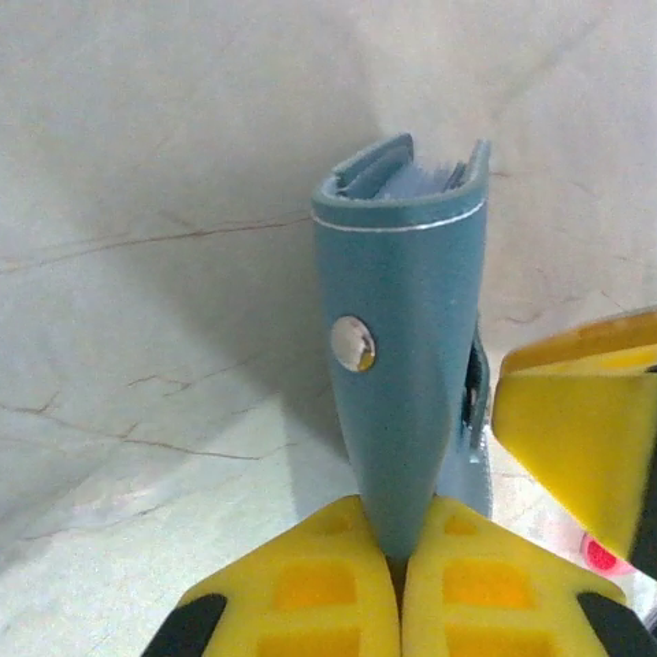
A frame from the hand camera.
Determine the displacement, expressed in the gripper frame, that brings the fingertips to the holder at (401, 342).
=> Move the gripper 0.0 centimetres to the right, 4.2 centimetres up and 1.0 centimetres back.
